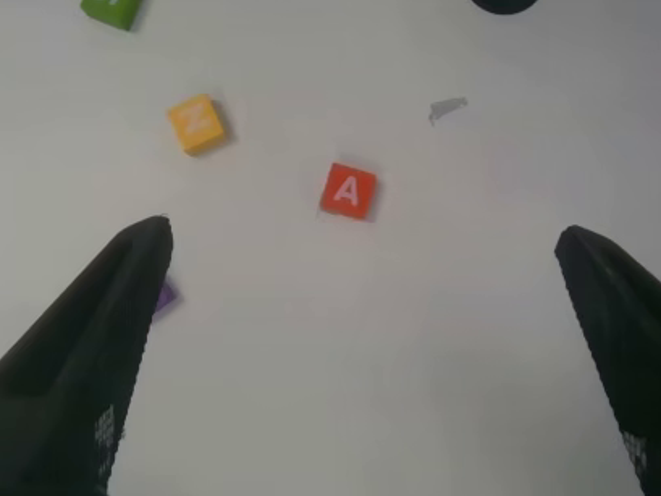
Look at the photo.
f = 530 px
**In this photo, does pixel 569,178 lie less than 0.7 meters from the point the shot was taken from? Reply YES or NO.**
YES

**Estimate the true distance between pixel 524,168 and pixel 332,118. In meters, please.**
0.134 meters

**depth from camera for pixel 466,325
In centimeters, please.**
34.8 centimeters

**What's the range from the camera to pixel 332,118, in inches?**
14.0 inches

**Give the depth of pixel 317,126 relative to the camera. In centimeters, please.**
35.5 centimeters

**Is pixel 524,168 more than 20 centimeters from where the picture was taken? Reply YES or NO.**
YES

